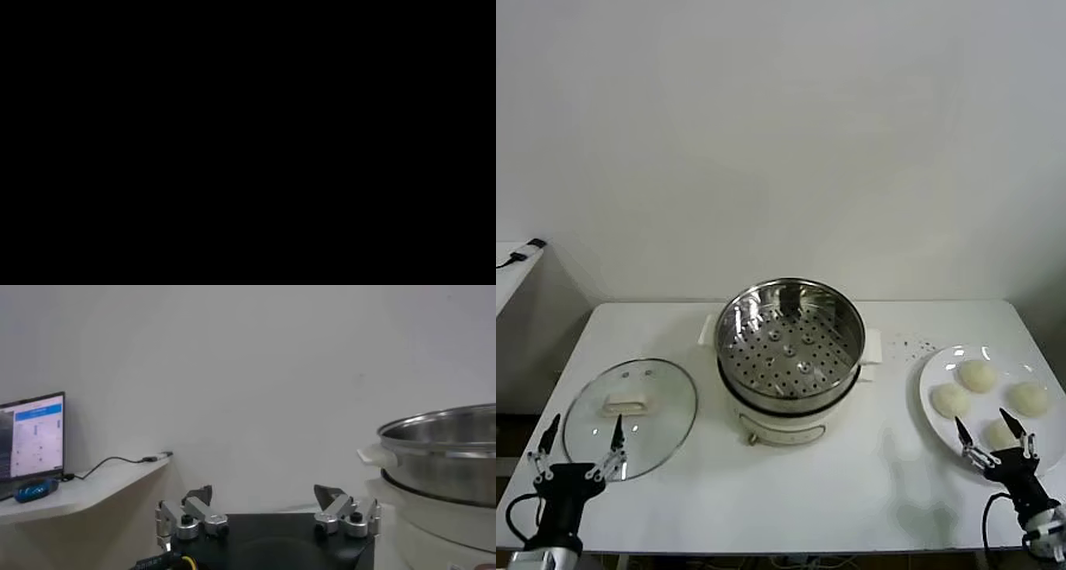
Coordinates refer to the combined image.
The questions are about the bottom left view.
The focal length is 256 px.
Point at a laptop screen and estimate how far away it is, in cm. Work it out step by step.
Position in the image: (33, 436)
Edges: (32, 398), (32, 474)
Apparent span = 474 − 398 = 76 px
Actual span ≈ 23.1 cm
Distance = focal length × actual span ÷ apparent span = 256 × 23.1 ÷ 76 = 77.8 cm
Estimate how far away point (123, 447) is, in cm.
75.2
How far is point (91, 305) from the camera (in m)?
0.714
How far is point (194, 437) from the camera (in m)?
0.720
